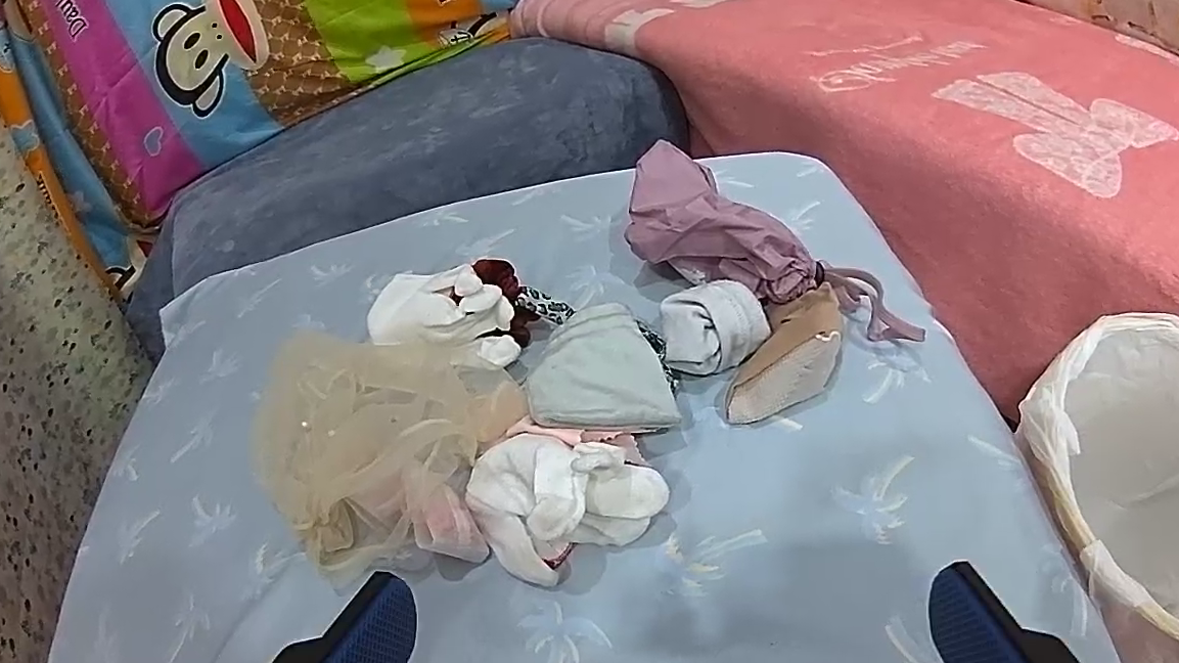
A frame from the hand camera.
Point to the mauve drawstring pouch, then give the depth in metres.
(712, 224), 0.368 m
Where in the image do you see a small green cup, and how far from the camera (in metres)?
no small green cup in this image
The rolled white sock @ (717, 332) less wide than 0.09 m?
yes
What is the distance between the camera and the white crumpled wad @ (446, 321) in metres? Number only.
0.364
